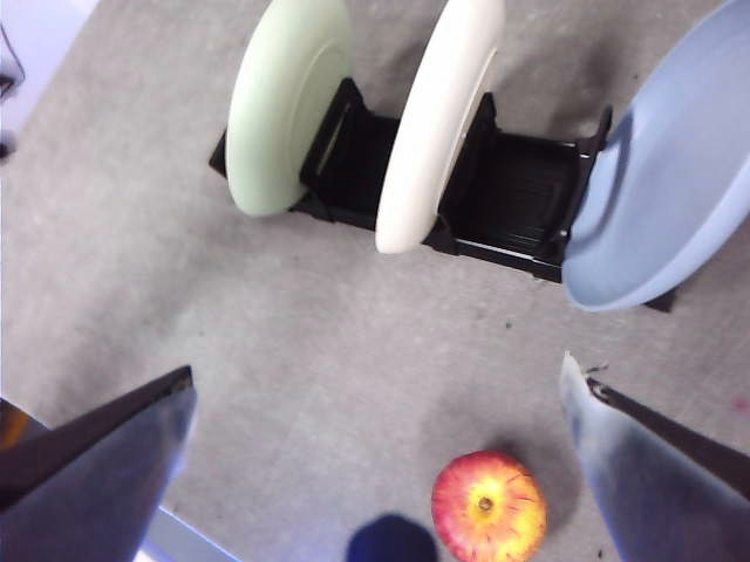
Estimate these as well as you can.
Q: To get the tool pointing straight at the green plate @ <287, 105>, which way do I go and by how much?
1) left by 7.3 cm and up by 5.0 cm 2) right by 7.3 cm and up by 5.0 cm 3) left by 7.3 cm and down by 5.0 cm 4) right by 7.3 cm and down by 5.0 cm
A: 1) left by 7.3 cm and up by 5.0 cm
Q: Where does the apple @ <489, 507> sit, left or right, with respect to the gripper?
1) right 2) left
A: 1) right
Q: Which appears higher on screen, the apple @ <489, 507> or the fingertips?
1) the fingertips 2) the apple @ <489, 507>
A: 1) the fingertips
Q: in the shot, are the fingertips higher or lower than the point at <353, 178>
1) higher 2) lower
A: 2) lower
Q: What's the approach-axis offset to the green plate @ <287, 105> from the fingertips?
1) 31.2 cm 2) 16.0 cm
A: 1) 31.2 cm
